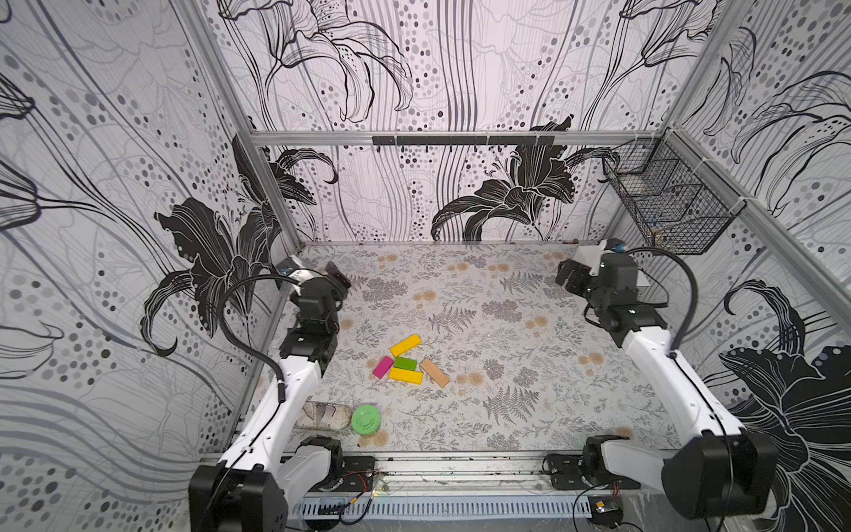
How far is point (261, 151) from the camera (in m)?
0.970
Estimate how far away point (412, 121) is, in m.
0.922
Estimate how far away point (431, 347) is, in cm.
96.6
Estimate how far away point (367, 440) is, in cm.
80.4
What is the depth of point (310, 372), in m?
0.530
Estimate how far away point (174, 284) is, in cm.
69.5
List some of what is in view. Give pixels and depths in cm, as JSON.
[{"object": "black wire basket", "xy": [673, 196], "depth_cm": 90.8}, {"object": "green round lid", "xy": [365, 419], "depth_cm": 79.1}]
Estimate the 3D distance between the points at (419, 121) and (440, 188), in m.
0.240
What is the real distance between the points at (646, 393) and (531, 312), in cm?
36.9
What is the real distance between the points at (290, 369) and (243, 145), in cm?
73.2
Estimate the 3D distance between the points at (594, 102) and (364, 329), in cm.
92.5
